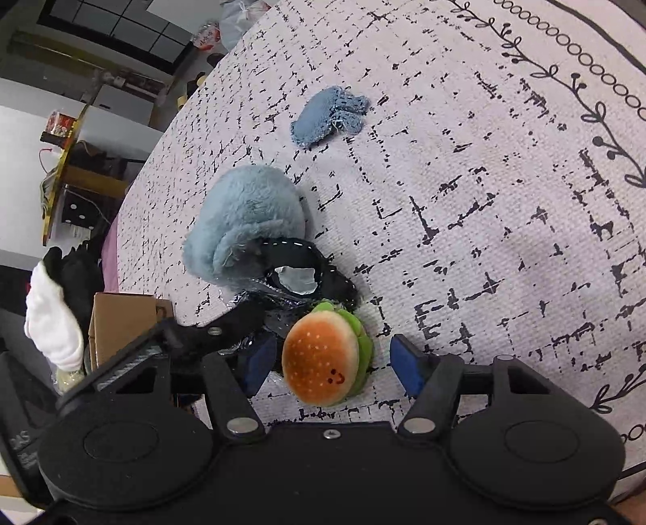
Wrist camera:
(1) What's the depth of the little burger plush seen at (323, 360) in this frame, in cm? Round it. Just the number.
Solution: 16
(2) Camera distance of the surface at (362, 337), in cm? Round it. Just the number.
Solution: 16
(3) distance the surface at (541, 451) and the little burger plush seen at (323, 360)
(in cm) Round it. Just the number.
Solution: 13
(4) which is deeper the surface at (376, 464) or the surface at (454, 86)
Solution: surface at (454, 86)
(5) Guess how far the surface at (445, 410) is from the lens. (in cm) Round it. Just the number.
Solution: 6
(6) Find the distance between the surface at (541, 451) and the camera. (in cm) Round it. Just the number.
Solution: 4
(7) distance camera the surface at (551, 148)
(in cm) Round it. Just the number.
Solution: 12
